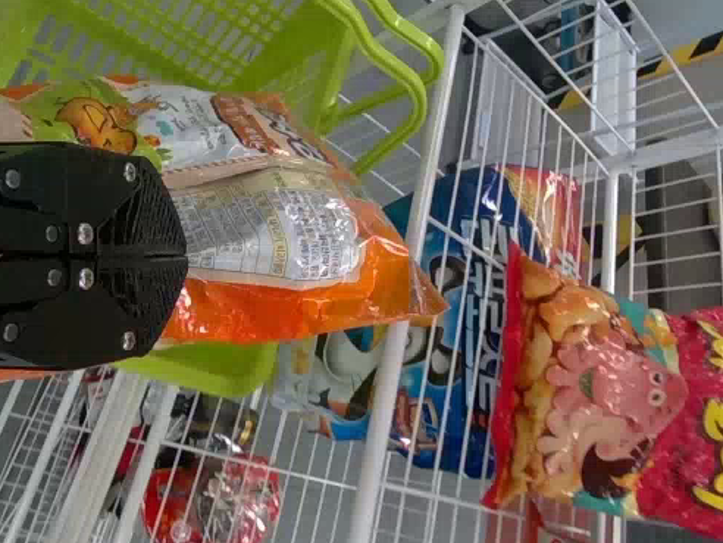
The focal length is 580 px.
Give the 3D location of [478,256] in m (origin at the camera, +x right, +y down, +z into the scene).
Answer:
(0.101, -0.013, 0.499)

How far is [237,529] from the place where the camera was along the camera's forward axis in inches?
23.71

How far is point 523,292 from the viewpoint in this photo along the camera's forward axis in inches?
15.75

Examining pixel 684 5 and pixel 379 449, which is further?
pixel 684 5

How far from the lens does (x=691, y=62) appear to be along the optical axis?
186.0 centimetres

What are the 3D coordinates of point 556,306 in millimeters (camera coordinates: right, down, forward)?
(128, 23, 378)

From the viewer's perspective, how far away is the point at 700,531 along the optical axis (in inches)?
13.49

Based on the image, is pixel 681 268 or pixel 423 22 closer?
pixel 423 22

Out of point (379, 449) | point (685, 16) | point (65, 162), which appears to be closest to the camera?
point (65, 162)

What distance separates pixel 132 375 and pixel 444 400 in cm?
46.2

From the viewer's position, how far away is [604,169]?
56.1 cm

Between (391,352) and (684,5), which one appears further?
(684,5)

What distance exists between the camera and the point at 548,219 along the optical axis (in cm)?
51.3

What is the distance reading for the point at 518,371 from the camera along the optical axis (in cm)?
38.2

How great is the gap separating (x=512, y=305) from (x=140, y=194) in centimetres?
30.4

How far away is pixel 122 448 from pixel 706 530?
0.657 metres

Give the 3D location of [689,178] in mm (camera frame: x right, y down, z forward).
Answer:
(756, -214, 1296)

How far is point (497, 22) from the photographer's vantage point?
2209 mm

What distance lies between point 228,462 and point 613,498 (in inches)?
15.80

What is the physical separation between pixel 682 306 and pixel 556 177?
77.5 cm

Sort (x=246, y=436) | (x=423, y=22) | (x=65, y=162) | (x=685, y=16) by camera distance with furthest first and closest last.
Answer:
(x=685, y=16)
(x=246, y=436)
(x=423, y=22)
(x=65, y=162)

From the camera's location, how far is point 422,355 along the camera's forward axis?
49.3cm

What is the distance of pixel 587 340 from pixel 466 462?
157 millimetres
